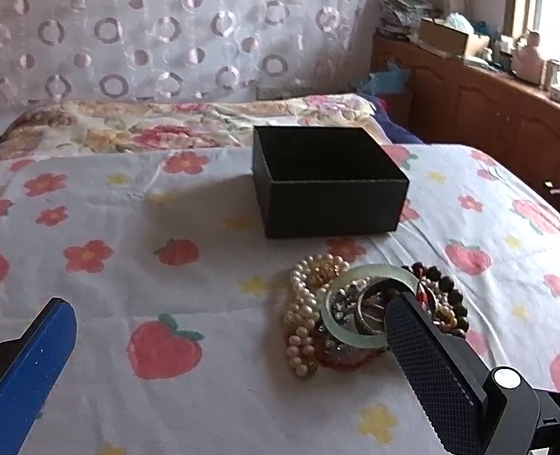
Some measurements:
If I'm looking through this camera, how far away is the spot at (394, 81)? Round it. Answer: 6 feet
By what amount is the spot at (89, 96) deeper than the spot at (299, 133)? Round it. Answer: 5 feet
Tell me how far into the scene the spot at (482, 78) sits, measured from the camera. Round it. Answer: 5 feet
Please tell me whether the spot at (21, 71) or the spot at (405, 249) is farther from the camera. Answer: the spot at (21, 71)
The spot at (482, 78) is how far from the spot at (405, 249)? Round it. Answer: 5 feet
